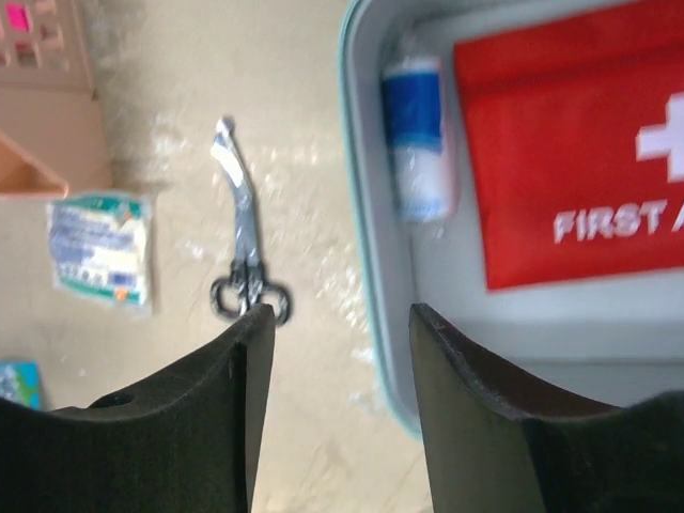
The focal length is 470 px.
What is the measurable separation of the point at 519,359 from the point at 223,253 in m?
0.212

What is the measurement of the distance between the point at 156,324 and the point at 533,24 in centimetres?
33.2

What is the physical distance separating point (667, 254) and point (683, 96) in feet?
0.245

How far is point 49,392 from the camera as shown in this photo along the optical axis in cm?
43.9

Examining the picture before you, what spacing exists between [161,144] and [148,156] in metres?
0.015

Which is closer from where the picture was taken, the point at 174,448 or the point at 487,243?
the point at 174,448

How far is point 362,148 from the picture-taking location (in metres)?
0.203

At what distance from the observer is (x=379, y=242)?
8.66 inches

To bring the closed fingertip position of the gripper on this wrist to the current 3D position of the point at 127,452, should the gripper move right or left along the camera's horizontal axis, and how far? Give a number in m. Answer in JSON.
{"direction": "left", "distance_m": 0.023}

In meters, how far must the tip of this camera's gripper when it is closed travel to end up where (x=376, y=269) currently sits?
0.068

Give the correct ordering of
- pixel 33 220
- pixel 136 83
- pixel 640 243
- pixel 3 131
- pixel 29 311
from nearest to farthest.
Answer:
pixel 640 243, pixel 3 131, pixel 136 83, pixel 33 220, pixel 29 311

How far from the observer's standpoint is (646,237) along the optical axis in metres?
0.227

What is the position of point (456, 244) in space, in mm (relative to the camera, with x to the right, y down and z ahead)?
(69, -7, 276)

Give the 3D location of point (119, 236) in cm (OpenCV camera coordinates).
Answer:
(-16.7, -1.5, 34.9)

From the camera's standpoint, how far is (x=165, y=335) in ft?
1.233

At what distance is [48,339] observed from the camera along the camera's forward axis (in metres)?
0.418

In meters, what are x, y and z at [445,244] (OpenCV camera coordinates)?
(0.062, -0.007, 0.279)

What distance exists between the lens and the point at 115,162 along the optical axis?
0.342m

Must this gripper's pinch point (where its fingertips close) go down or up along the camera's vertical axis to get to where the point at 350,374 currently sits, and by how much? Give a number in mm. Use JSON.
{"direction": "down", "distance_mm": 68}

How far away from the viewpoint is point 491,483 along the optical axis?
2.58 inches

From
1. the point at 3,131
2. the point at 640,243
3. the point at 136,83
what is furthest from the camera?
the point at 136,83

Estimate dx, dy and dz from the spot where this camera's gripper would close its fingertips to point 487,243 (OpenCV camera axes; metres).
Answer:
(0.082, -0.025, 0.109)

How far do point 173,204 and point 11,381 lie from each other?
0.261 meters

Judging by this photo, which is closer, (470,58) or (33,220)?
(470,58)

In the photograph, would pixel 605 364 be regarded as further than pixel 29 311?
No

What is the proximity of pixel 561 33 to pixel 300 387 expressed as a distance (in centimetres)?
27.9

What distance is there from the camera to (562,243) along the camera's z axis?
0.242m
